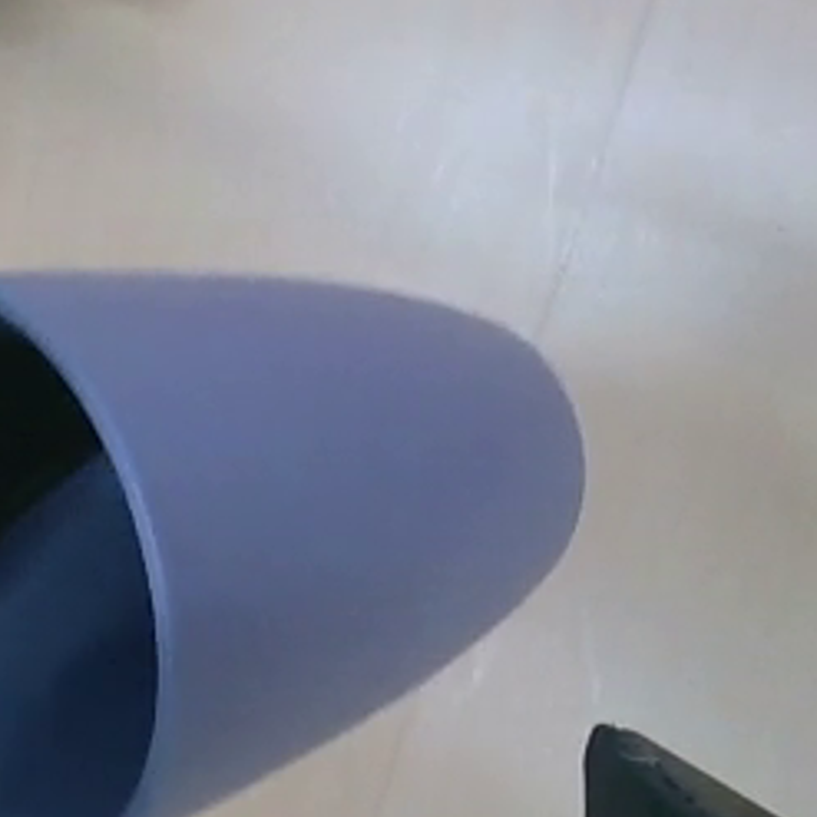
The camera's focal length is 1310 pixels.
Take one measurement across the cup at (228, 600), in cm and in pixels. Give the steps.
Real size ≈ 6.9 cm
Endpoints: (222, 798), (240, 279)
Size in the image = √((240 − 222)² + (798 − 279)²) = 519 px
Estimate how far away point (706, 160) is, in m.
0.331
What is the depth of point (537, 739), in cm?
37.8
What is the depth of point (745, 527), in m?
0.340
